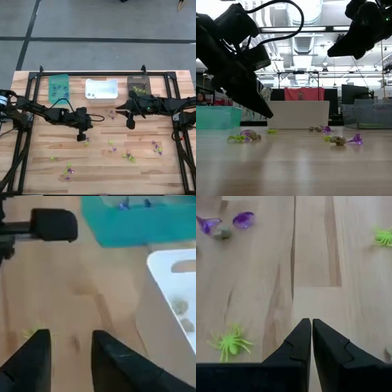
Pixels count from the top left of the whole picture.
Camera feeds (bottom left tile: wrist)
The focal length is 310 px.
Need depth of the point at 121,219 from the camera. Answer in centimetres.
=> Maybe 41.5 centimetres.
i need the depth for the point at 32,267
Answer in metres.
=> About 0.395 metres.
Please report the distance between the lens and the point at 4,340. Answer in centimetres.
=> 30.9 centimetres.
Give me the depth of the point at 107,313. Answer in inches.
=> Roughly 14.2 inches.
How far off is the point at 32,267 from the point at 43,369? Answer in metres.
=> That's roughly 0.331 metres.
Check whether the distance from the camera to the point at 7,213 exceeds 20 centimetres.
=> yes
